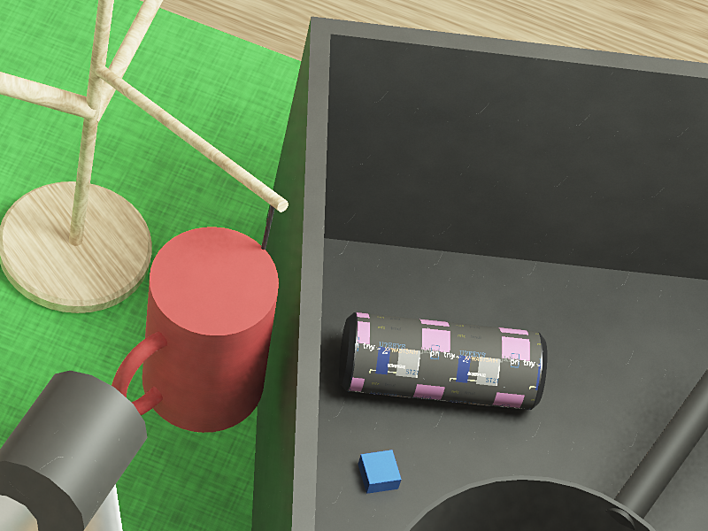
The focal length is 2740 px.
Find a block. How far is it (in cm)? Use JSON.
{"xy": [379, 472], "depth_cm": 179.9}
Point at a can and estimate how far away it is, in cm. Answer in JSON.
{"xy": [442, 361], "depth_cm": 181.5}
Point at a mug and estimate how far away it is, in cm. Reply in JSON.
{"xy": [205, 330], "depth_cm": 159.5}
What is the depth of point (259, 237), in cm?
191.5
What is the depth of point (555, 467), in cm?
183.8
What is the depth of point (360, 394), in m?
1.848
